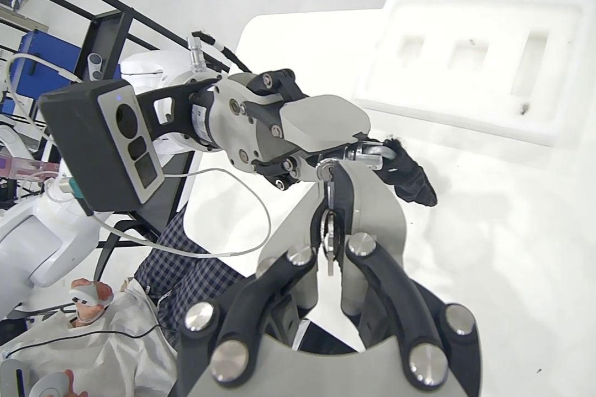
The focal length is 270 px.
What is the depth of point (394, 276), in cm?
7.7
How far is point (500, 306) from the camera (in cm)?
35.1
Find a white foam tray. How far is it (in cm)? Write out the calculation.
Location: (488, 60)
Edge pixels: (381, 31), (575, 71)
Apparent size = √((575 − 381)² + (71 − 31)²) = 198 px
Real size ≈ 29.5 cm
Distance = focal length × real size ÷ apparent size = 270 × 29.5 ÷ 198 = 40.2 cm
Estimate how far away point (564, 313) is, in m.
0.316
